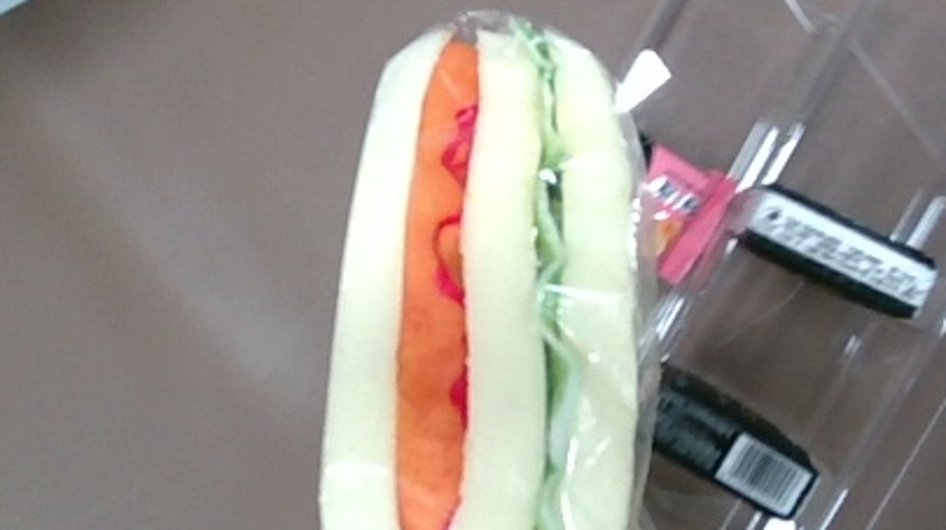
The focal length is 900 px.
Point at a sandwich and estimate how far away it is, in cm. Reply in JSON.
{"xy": [484, 433], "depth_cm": 13.9}
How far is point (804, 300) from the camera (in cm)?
48.7
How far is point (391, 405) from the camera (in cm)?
14.2
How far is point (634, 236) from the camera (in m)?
0.155
